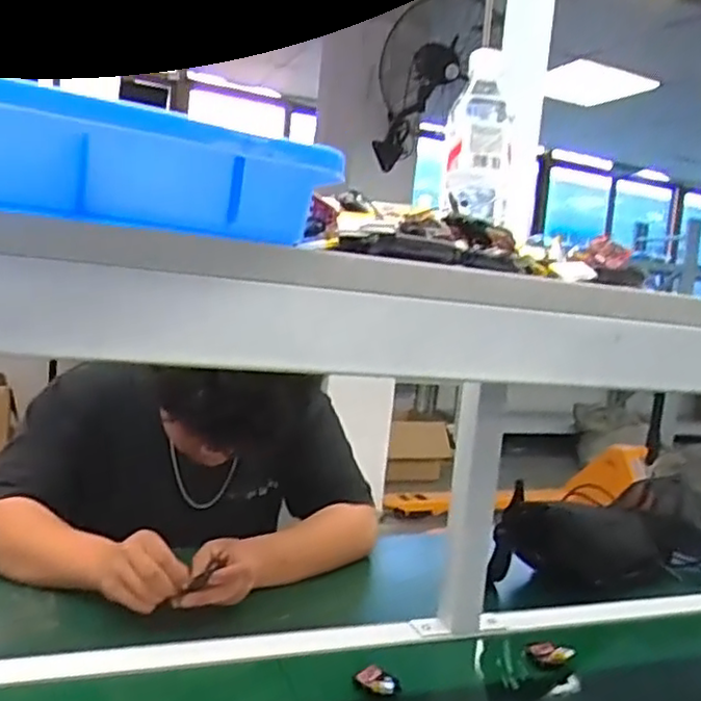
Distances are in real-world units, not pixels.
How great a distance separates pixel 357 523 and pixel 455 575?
19.5cm

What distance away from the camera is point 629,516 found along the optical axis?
103.1 centimetres

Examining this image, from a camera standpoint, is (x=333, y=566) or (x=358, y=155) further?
(x=358, y=155)

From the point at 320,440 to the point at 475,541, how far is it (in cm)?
30.4

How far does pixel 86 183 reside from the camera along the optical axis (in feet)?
0.901

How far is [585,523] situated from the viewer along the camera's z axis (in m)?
0.999

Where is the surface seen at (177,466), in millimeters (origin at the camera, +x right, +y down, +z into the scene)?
(-241, 161, 987)

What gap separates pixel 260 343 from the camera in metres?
0.321

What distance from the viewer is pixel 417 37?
7.934ft

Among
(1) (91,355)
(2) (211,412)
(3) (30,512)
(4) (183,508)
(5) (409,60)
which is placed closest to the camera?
(1) (91,355)

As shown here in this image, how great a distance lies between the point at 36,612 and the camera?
0.789 meters

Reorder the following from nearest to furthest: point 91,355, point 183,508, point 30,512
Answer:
point 91,355, point 30,512, point 183,508

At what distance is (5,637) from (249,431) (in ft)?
1.070

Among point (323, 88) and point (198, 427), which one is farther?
point (323, 88)

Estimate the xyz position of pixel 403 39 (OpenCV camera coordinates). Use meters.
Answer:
(0.177, -1.051, 2.394)

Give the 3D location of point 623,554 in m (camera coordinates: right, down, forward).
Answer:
(0.393, 0.294, 1.022)

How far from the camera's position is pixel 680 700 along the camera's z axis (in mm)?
907

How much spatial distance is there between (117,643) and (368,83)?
2.219 meters

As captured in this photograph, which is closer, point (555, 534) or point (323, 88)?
point (555, 534)

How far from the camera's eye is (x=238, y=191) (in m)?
0.298

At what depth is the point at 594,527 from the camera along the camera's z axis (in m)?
1.006

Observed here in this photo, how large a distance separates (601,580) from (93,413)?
0.745 meters

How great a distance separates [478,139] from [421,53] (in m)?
1.927
